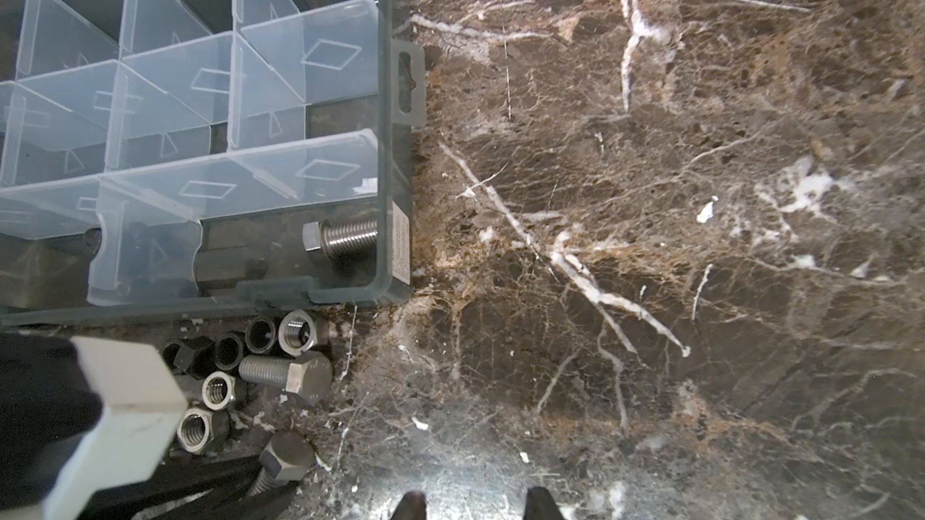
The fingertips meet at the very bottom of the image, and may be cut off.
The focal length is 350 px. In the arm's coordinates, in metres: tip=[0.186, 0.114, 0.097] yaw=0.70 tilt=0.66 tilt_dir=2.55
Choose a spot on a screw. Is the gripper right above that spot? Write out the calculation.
Screw: pixel (300, 377)
Spot straight below the gripper: (509, 440)
Error right in the image ≈ -0.103 m
Error up in the image ≈ 0.031 m
Image right, in the arm's axes = (cos(yaw), sin(yaw)) = (cos(0.70), sin(0.70)) = (0.765, 0.644)
Image up, in the arm's axes = (-sin(yaw), cos(yaw)) = (-0.644, 0.765)
Move = error right × image right + error up × image up = -0.103 × (0.765, 0.644) + 0.031 × (-0.644, 0.765) = (-0.099, -0.043) m
Target = tip + move = (0.186, 0.114) + (-0.099, -0.043) = (0.087, 0.071) m
Distance to move = √((-0.099)² + (-0.043)²) = 0.108 m
Lined up (within 0.02 m)? 0.108 ≥ 0.02, so no
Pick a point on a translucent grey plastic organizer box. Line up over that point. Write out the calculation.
Translucent grey plastic organizer box: pixel (182, 126)
Spot straight below the gripper: (509, 440)
Error right in the image ≈ -0.197 m
Error up in the image ≈ 0.175 m
Image right, in the arm's axes = (cos(yaw), sin(yaw)) = (cos(0.70), sin(0.70)) = (0.765, 0.644)
Image up, in the arm's axes = (-sin(yaw), cos(yaw)) = (-0.644, 0.765)
Move = error right × image right + error up × image up = -0.197 × (0.765, 0.644) + 0.175 × (-0.644, 0.765) = (-0.263, 0.007) m
Target = tip + move = (0.186, 0.114) + (-0.263, 0.007) = (-0.077, 0.121) m
Distance to move = √((-0.263)² + 0.007²) = 0.263 m
Lined up to begin with (within 0.02 m)? 0.263 ≥ 0.02, so no
